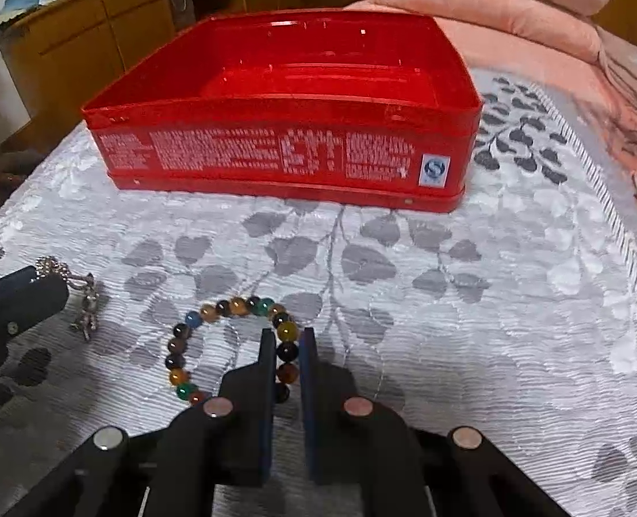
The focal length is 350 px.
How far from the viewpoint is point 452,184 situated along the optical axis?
18.2 cm

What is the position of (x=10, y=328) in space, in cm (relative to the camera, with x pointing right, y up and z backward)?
(-12.1, -2.9, -9.8)

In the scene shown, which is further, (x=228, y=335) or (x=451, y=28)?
(x=451, y=28)

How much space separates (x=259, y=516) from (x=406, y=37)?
15.64 inches

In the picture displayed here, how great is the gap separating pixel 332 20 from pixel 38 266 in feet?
1.12

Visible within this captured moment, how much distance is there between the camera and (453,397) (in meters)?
0.13

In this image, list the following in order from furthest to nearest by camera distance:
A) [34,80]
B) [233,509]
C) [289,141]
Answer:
[34,80] > [289,141] > [233,509]

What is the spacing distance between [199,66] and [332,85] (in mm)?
143

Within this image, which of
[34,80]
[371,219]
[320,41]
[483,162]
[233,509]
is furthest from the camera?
[34,80]

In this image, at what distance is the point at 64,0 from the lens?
85.6cm

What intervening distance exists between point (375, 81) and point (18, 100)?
1.91 m

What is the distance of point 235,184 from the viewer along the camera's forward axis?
209 mm

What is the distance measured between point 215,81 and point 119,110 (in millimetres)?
204

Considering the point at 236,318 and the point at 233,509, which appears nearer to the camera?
the point at 233,509

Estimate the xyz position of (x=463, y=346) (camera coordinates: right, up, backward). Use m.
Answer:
(0.066, -0.039, -0.147)

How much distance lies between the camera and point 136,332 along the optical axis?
15.6 cm

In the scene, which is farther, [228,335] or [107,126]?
[107,126]

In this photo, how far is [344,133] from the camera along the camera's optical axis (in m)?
0.17

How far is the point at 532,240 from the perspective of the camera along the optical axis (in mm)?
184

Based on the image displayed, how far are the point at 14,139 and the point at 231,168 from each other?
188.9 cm

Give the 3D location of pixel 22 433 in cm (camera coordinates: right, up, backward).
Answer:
(-14.7, -9.1, -11.4)

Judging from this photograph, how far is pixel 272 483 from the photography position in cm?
11.4

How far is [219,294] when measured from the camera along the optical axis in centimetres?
17.1
